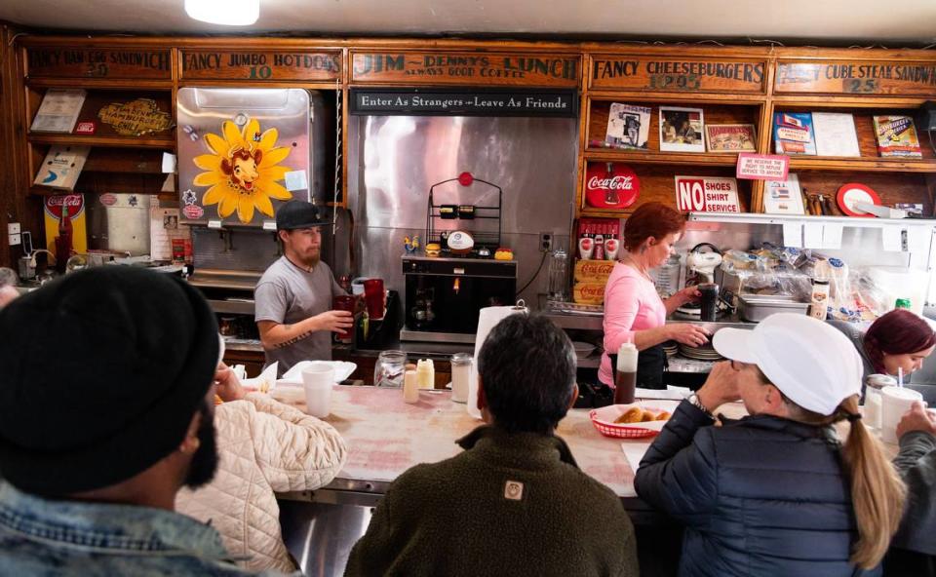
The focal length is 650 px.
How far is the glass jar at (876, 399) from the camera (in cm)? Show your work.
Edge pixels: (886, 375), (868, 425)
Real size: about 19.7 cm
Size in pixels = sqrt((886 - 868)^2 + (425 - 375)^2) = 53 px
Distance = focal length * real size / size in pixels = 650 * 19.7 / 53 = 241.6 cm
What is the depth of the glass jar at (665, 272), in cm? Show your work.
Edge pixels: (670, 255), (670, 295)
Real size: about 30.1 cm
Size in pixels = 295 - 255 = 40 px
Distance = focal length * real size / size in pixels = 650 * 30.1 / 40 = 489.1 cm
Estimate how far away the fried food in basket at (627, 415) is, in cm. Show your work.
Edge pixels: (614, 420), (642, 417)
Real size: about 9.7 cm
Size in pixels = sqrt((642 - 614)^2 + (420 - 417)^2) = 28 px
Distance = focal length * real size / size in pixels = 650 * 9.7 / 28 = 225.2 cm
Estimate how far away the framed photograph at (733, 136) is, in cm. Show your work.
Edge pixels: (706, 138), (756, 138)
Real size: about 37.2 cm
Size in pixels = 756 - 706 = 50 px
Distance = focal length * real size / size in pixels = 650 * 37.2 / 50 = 483.6 cm
